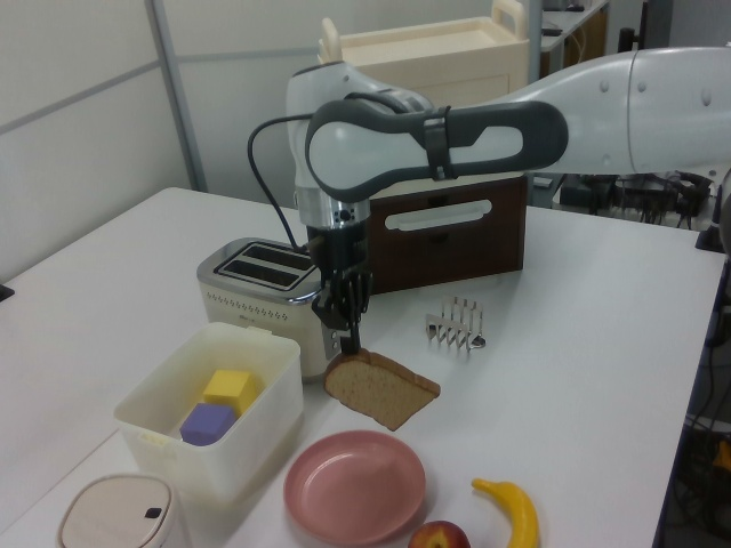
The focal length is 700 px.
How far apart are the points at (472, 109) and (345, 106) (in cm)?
12.4
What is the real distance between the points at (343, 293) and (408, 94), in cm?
25.6
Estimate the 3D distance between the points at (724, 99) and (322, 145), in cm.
35.1
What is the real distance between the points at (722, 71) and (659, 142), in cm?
7.1
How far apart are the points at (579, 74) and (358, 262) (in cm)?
34.2
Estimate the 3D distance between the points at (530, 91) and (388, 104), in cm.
15.3
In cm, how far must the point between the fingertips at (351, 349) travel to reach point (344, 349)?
1.5
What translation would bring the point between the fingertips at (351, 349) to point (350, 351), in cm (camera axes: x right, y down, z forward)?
-0.1, 0.0, -1.6
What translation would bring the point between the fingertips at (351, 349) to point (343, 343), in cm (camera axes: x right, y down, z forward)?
-1.0, -1.1, -1.7
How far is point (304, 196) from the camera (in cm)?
81.7
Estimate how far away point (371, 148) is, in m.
0.66
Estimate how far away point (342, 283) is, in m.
0.86
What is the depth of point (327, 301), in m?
0.84
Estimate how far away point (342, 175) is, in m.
0.68
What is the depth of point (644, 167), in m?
0.62
